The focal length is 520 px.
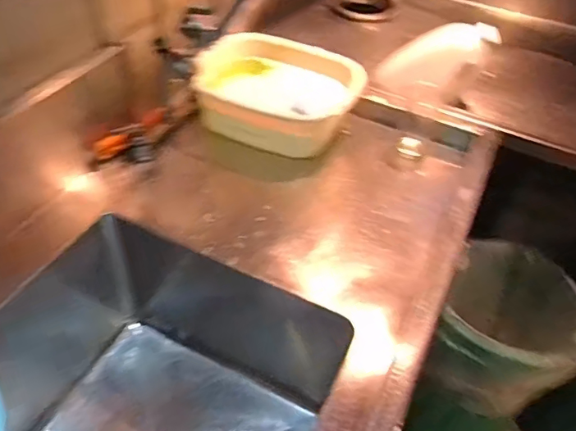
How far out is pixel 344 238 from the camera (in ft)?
3.429

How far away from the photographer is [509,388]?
1.114 meters

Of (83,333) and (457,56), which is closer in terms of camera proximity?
(83,333)

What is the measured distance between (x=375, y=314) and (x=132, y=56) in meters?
0.700

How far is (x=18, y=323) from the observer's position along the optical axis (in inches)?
37.69

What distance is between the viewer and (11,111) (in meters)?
0.865

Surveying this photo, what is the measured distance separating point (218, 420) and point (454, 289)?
0.767m

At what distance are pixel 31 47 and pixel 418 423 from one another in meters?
1.367

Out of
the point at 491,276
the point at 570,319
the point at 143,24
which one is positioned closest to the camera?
the point at 143,24

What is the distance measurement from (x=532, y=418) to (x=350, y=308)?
2.719ft

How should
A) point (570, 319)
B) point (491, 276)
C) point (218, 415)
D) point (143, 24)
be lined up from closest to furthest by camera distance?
point (143, 24) → point (218, 415) → point (570, 319) → point (491, 276)

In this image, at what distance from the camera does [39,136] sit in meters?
0.941

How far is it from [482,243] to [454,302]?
22.4cm

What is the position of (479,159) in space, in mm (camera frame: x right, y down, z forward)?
(403, -118, 1086)

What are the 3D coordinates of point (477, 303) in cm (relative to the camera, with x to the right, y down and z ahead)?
(52.5, 24.5, 143.1)

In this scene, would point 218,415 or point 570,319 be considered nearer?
point 218,415

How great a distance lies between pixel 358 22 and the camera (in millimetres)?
1657

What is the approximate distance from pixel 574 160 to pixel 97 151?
1.038 metres

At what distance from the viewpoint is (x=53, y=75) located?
0.918m

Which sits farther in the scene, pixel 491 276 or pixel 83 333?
pixel 491 276

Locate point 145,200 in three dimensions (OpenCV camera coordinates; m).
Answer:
(-0.304, -0.032, 1.103)

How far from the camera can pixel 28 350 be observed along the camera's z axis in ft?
3.221

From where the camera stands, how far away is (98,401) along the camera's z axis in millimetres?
1050
